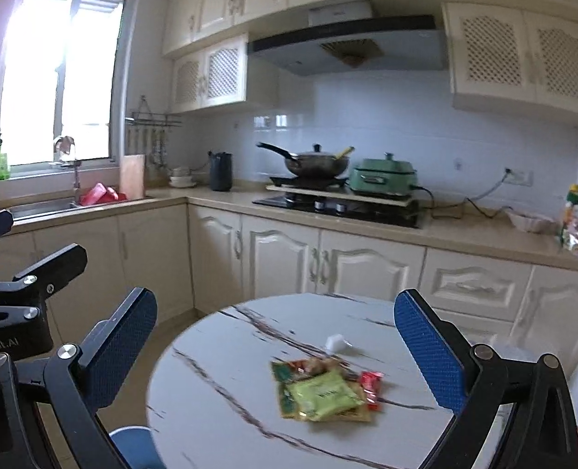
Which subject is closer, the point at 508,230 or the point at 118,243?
the point at 508,230

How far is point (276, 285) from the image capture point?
1247mm

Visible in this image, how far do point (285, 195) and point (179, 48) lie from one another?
4.089 feet

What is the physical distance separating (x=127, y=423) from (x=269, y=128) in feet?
5.862

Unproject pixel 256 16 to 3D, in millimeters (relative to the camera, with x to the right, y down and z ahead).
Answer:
(-155, -1115, 1137)

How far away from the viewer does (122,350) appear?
0.252ft

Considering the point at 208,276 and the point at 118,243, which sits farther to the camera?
the point at 208,276

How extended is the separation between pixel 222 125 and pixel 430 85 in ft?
4.702

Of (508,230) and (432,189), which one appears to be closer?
(508,230)

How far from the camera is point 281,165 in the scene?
1744 millimetres

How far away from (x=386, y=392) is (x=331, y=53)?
1328 millimetres

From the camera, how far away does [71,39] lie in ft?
3.594

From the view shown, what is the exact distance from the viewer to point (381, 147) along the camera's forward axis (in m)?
1.394

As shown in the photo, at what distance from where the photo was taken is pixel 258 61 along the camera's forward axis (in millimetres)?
1434

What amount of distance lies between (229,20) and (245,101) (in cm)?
50.1

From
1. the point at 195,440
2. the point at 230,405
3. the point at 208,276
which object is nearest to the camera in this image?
the point at 195,440

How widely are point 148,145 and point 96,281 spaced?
41.75 inches

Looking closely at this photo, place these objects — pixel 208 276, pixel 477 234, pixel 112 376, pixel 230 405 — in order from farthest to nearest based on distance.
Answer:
pixel 208 276
pixel 477 234
pixel 230 405
pixel 112 376

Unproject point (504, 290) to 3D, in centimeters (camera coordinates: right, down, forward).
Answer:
(71.9, 20.4, 73.7)

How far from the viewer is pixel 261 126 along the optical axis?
1.755 m

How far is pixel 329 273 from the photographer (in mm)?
1088

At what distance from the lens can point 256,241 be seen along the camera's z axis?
1253 mm

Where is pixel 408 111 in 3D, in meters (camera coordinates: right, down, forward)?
(0.626, -0.613, 1.270)
